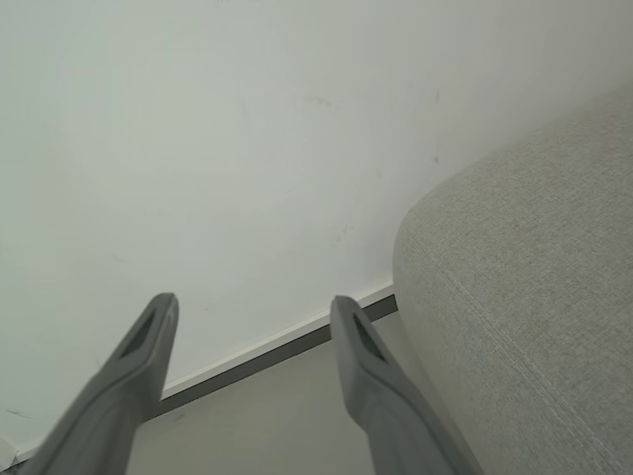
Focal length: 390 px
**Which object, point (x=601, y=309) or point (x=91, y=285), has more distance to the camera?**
Point (x=91, y=285)

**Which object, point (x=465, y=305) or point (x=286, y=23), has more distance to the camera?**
Point (x=286, y=23)

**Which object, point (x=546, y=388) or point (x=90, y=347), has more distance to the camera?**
Point (x=90, y=347)

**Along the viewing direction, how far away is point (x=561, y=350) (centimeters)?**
23.9 centimetres

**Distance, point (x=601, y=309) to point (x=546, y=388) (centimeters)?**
5.5 centimetres

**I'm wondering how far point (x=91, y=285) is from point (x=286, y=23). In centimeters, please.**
54.5 centimetres

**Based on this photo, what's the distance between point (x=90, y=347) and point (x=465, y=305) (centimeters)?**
73.0 centimetres

